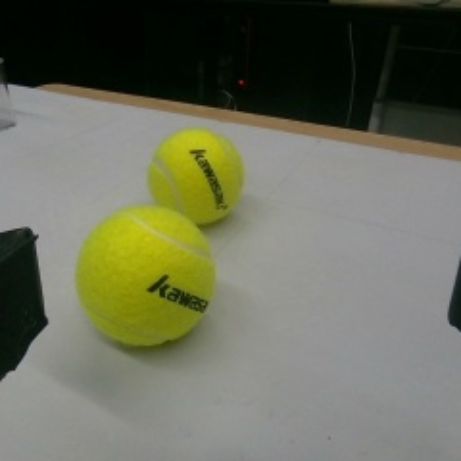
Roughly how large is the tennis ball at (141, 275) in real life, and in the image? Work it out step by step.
True size ~ 6.2 cm
Edges: (75, 275), (214, 275)
Apparent size = 214 - 75 = 139 px
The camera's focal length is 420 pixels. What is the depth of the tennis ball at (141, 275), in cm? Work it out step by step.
Distance from the camera = focal length * true size / apparent size = 420 * 6.2 / 139 = 18.7 cm
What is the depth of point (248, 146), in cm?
42.8
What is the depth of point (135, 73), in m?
1.518
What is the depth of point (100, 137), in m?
0.453
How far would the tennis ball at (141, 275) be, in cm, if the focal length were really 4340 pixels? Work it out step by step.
Distance from the camera = focal length * true size / apparent size = 4340 * 6.2 / 139 = 193.6 cm
